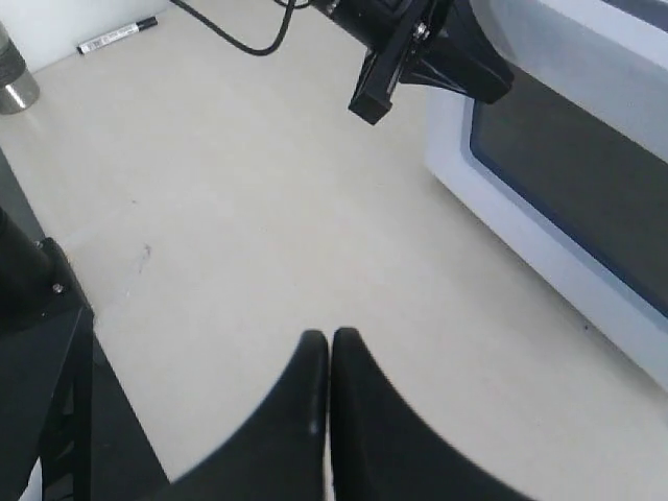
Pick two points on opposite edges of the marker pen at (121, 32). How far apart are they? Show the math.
True span ≈ 14.0 cm
Edges: (77, 50), (156, 19)
Span in pixels = √((156 − 77)² + (50 − 19)²) = 85 px
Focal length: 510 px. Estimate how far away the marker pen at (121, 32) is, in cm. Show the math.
Distance = focal length × true span ÷ span in pixels = 510 × 14.0 ÷ 85 = 84.0 cm
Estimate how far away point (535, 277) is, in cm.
49.3
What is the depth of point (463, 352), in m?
0.459
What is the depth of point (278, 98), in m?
0.720
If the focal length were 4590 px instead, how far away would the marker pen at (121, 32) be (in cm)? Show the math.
Distance = focal length × true span ÷ span in pixels = 4590 × 14.0 ÷ 85 = 756.0 cm
